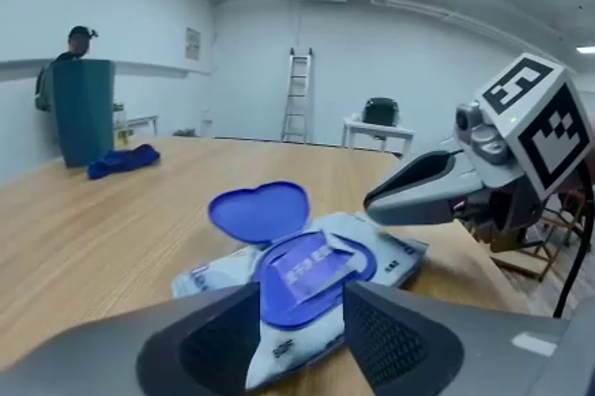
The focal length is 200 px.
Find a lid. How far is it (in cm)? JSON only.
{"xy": [270, 211], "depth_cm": 20.8}
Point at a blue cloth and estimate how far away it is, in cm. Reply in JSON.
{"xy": [116, 161], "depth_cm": 38.1}
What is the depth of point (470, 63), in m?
2.95
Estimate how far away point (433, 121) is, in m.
3.46
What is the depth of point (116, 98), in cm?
192.1
